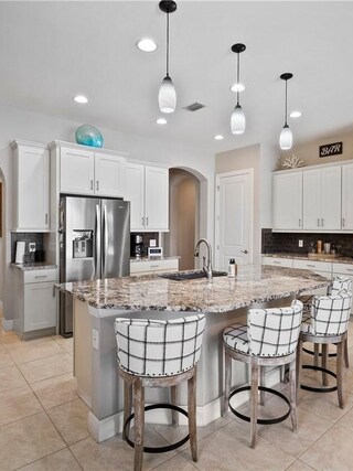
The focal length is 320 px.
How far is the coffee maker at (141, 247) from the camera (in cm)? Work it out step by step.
Endpoints: (141, 234), (140, 258)
Actual size: about 38.5 cm
Apparent size = sqrt((141 - 140)^2 + (258 - 234)^2) = 24 px
Distance = focal length * actual size / apparent size = 320 * 38.5 / 24 = 513.3 cm
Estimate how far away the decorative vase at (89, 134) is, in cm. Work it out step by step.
Endpoints: (74, 137), (103, 137)
Actual size: about 38.6 cm
Apparent size = 103 - 74 = 29 px
Distance = focal length * actual size / apparent size = 320 * 38.6 / 29 = 425.9 cm
